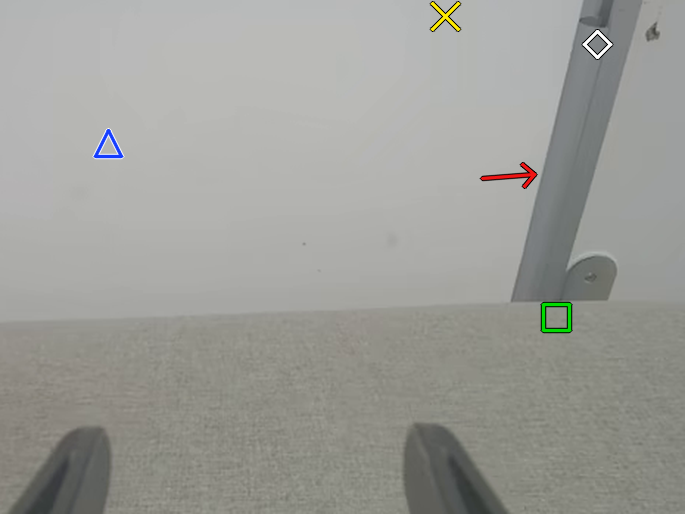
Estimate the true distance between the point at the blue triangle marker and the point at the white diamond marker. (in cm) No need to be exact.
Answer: Roughly 35 centimetres.
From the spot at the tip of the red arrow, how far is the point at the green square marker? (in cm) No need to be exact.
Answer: Roughly 16 centimetres.
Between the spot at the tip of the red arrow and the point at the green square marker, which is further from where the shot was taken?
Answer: The spot at the tip of the red arrow.
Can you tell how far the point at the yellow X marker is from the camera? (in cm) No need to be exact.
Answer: Roughly 47 centimetres.
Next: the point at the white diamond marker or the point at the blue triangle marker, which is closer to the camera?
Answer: The point at the blue triangle marker.
